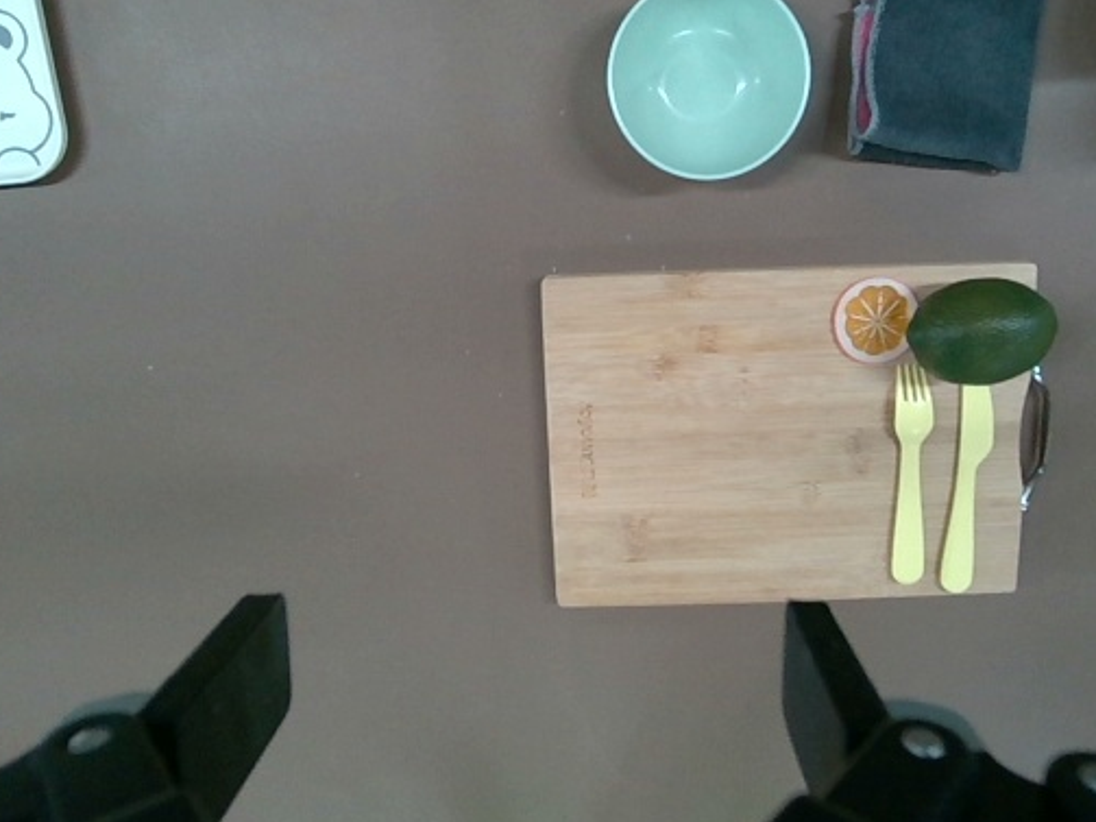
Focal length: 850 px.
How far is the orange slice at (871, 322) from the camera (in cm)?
55.3
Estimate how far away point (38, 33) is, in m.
0.547
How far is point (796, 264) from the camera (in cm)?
57.2
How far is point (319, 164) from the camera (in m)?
0.565
